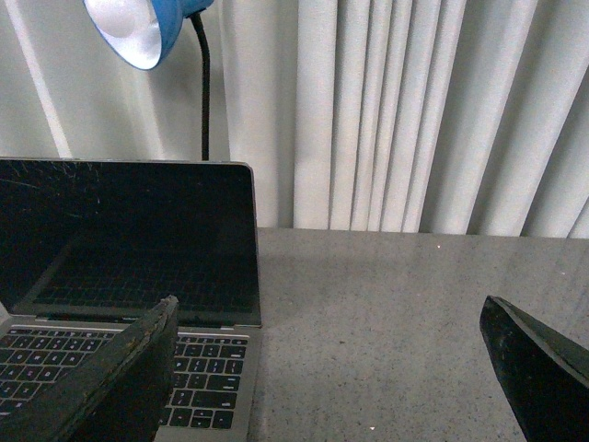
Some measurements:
Along the gripper's forward direction, how far do the fingertips have left to the blue-shaded lamp located at (151,28)? Answer: 32.7 centimeters
How far left or right of the fingertips is the blue-shaded lamp located at (151,28)? Answer: Left by 15.0 centimeters
How much higher or lower than the tool line is the blue-shaded lamp located at (151,28), as seen by the wrist camera? Answer: Up by 5.9 centimeters
